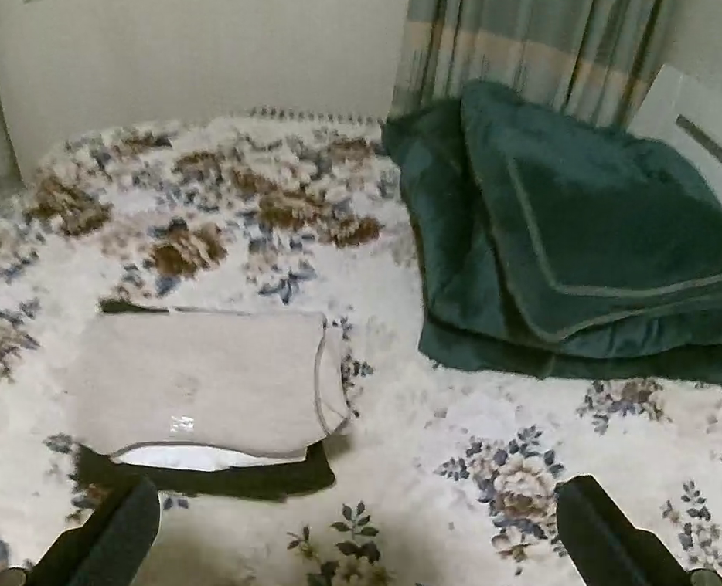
**From this vantage point, how far off is the spot at pixel 267,335?
1: 21 inches 2: 39 inches**
1: 21 inches

**Depth comparison between the spot at pixel 287,11 and the spot at pixel 284,392: which is farther?
1: the spot at pixel 287,11 2: the spot at pixel 284,392**
1: the spot at pixel 287,11

**How far away from the viewer does the spot at pixel 242,66 sit?
1: 58 inches 2: 105 inches**
1: 58 inches

**Tell me the distance from the camera to the spot at pixel 164,516.
1: 21 inches 2: 63 inches 3: 36 inches 4: 12 inches**
1: 21 inches

**What's the range from the camera to the spot at pixel 563,569?
1: 10 inches 2: 21 inches 3: 87 inches 4: 42 inches**
2: 21 inches

**Could you estimate how far the spot at pixel 192,113 is from the camera?
1: 108 inches 2: 62 inches 3: 36 inches**
2: 62 inches

**Length of the straight line joining the spot at pixel 192,113 and the spot at pixel 267,335?
1: 38 inches 2: 27 inches 3: 53 inches**
3: 53 inches

**Report the point-to-point distance between the spot at pixel 164,516 and the spot at pixel 284,392.
1: 10 inches 2: 16 inches**
1: 10 inches

